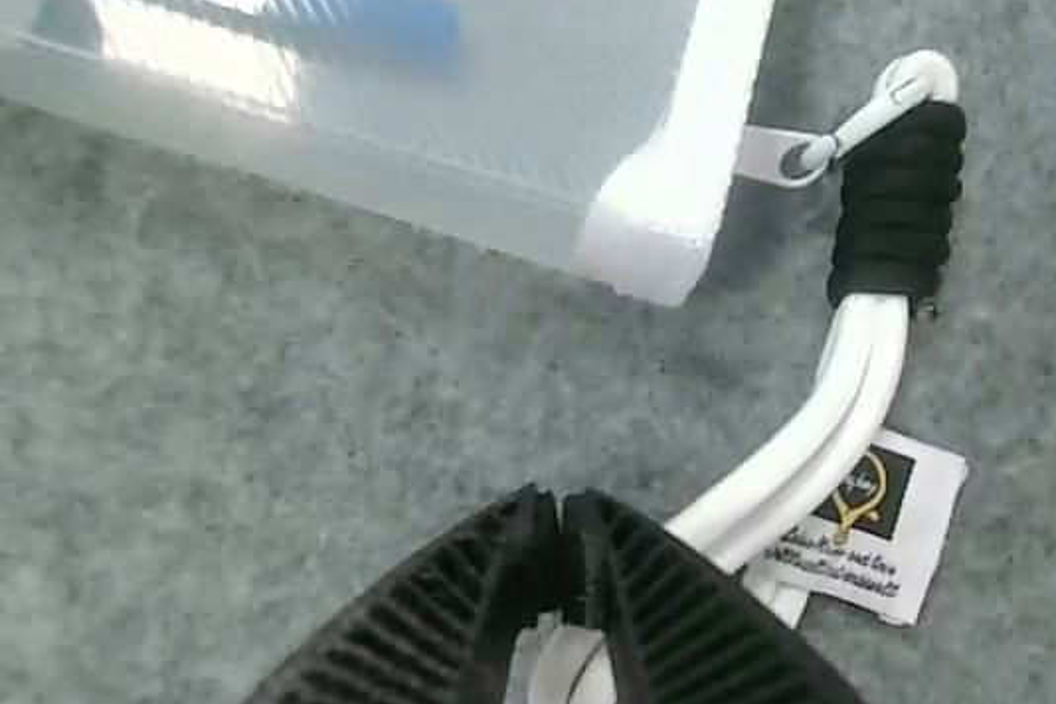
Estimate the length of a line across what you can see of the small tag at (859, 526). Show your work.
True size ≈ 2.8 cm
Edges: (833, 597), (894, 433)
Size in pixels = √((894 - 833)² + (597 - 433)²) = 175 px
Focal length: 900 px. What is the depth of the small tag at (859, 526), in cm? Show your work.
Depth = focal length × true size / size in pixels = 900 × 2.8 / 175 = 14.4 cm
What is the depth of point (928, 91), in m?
0.142
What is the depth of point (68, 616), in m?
0.131
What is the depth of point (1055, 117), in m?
0.154
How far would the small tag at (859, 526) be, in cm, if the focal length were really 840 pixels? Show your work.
Depth = focal length × true size / size in pixels = 840 × 2.8 / 175 = 13.4 cm
